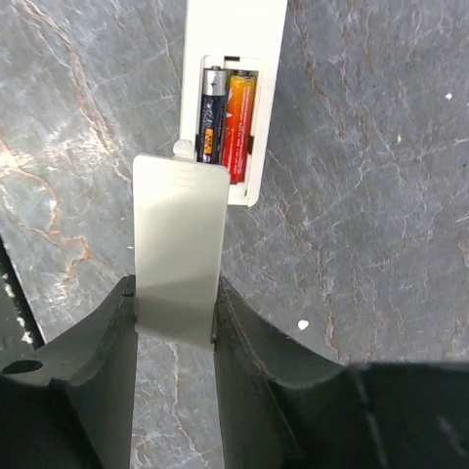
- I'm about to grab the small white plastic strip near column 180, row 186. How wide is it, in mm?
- 25 mm
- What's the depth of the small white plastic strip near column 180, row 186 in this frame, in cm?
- 11.6 cm
